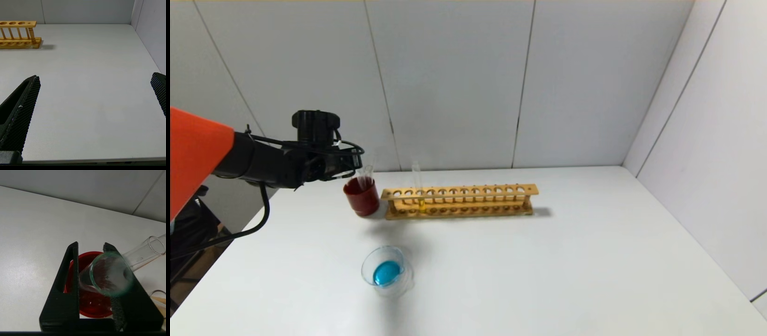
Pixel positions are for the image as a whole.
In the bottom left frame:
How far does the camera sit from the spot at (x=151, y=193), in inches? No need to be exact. It's about 10 in away.
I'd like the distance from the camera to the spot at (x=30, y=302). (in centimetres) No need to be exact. Looks like 26 cm.
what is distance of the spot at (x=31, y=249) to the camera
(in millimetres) Approximately 286 mm.
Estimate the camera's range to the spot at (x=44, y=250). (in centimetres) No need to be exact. Depth: 29 cm.
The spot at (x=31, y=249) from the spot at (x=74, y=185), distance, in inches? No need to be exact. Roughly 6 in in a straight line.
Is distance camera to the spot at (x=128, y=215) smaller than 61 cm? Yes.
